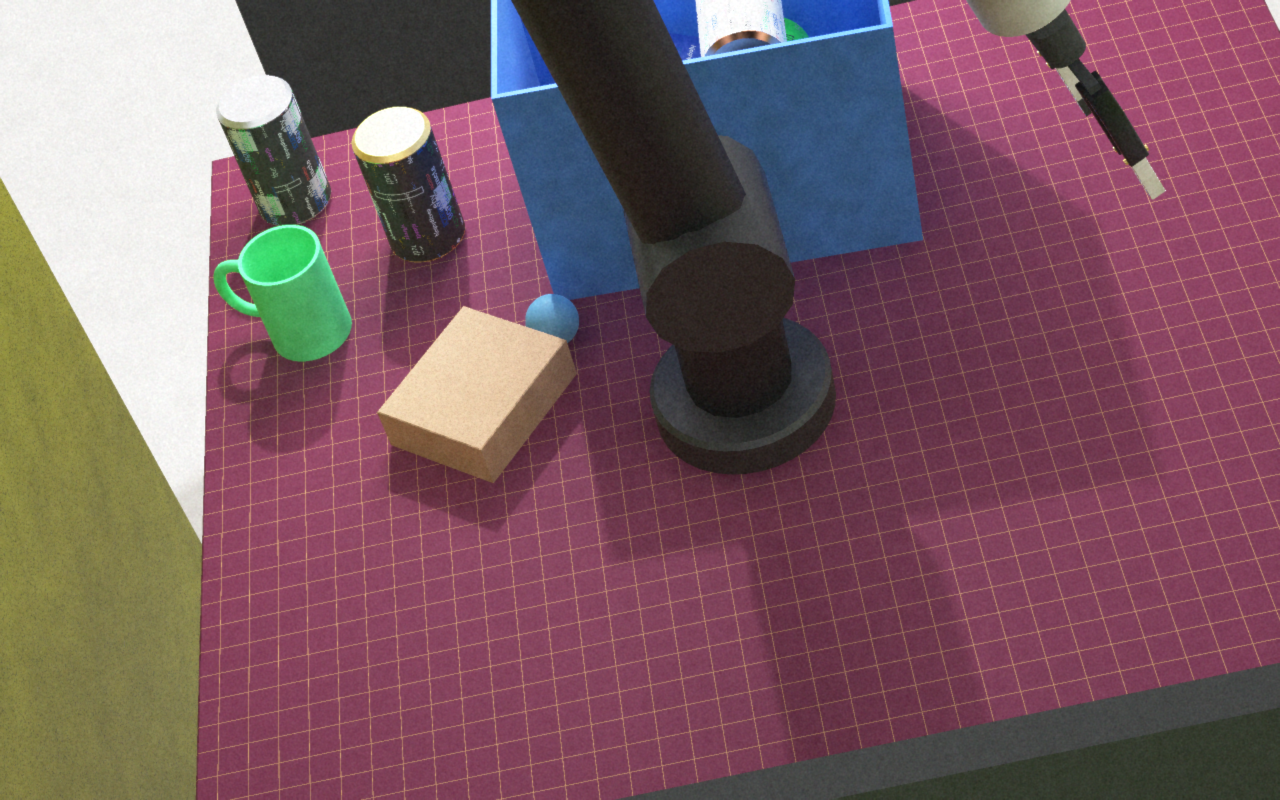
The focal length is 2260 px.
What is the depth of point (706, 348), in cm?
158.9
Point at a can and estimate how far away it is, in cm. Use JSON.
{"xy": [274, 150], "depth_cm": 189.7}
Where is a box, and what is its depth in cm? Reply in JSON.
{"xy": [478, 393], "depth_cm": 173.1}
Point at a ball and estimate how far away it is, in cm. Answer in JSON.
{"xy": [553, 316], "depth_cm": 177.4}
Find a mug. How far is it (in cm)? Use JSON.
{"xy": [290, 292], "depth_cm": 179.2}
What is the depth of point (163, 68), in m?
3.202
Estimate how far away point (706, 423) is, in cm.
167.4
